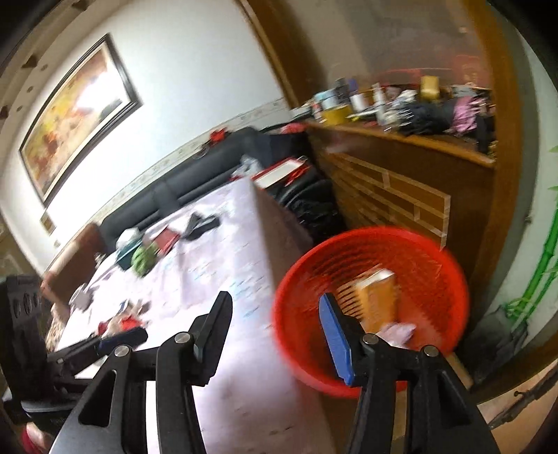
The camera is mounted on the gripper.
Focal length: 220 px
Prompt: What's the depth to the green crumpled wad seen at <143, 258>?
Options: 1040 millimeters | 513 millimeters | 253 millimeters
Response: 513 millimeters

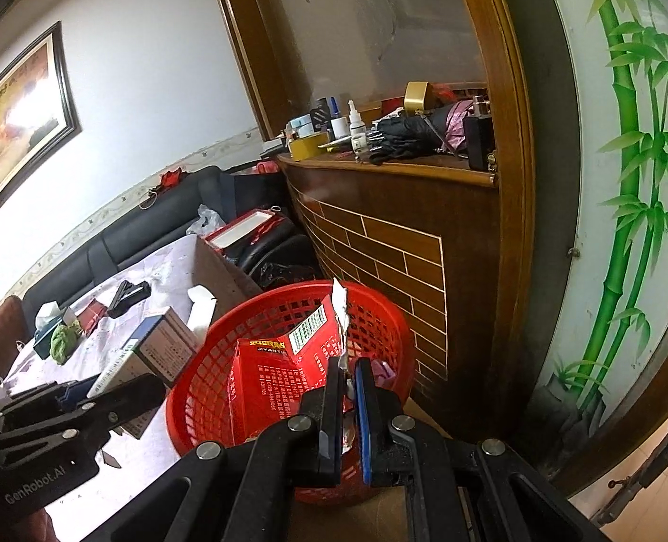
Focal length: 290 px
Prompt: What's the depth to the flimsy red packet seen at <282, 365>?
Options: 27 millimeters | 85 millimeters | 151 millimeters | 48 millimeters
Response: 151 millimeters

